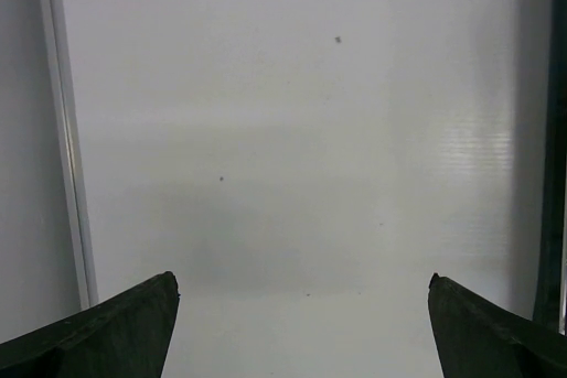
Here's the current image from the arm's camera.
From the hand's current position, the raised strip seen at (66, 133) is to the left.
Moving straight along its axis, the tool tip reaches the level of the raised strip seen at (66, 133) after 24.8cm.
